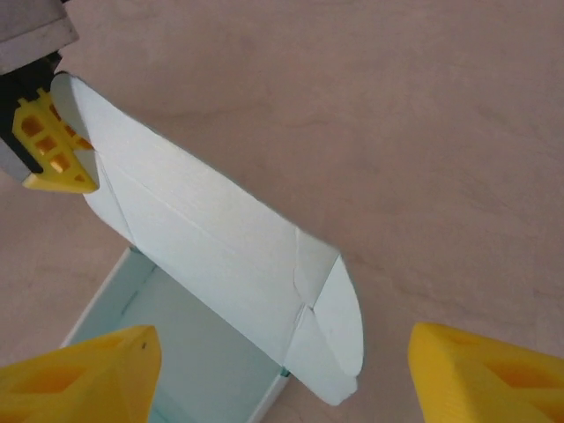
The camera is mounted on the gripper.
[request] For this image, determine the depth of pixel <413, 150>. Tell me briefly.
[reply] Estimated at 0.281 metres.
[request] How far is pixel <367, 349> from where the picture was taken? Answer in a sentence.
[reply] The depth is 0.251 metres.
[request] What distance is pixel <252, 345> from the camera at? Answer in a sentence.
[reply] That's 0.274 metres.
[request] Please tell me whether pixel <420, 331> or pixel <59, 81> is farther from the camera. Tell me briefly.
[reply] Pixel <59, 81>, by depth.
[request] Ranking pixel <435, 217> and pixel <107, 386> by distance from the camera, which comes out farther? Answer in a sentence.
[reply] Pixel <435, 217> is further away.
